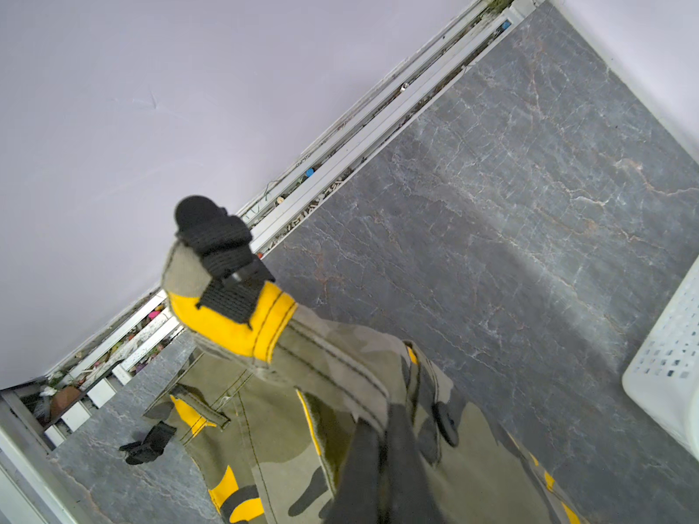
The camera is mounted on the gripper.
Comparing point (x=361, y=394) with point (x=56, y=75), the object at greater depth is point (x=56, y=75).
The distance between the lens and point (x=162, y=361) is 30.6 centimeters.
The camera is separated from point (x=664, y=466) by 28.5 centimeters.
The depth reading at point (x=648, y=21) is 29.7 centimeters.
